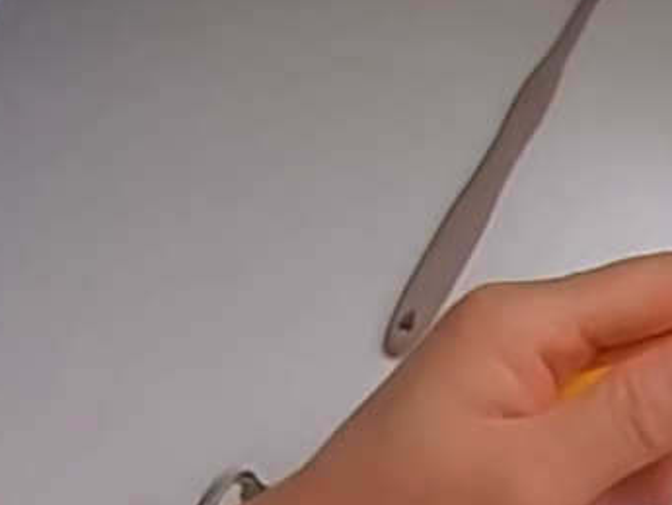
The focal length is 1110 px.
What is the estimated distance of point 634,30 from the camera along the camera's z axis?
1.236ft

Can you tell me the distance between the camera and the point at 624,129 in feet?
1.203

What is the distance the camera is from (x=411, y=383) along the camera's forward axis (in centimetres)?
25.7

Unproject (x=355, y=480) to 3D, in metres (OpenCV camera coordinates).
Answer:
(0.005, 0.049, 0.251)

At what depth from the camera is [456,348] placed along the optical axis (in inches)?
9.93

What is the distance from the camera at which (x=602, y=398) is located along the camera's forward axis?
238 millimetres

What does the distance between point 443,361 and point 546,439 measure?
3.1 cm

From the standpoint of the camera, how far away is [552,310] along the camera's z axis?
0.821ft

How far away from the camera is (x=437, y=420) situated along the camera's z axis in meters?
0.246

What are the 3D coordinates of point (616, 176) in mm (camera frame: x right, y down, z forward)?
(94, -25, 362)

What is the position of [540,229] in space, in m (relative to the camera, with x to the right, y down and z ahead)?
(0.067, -0.008, 0.358)

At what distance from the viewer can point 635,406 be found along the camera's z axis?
0.235 m

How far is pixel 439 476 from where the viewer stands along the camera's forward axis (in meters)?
0.240
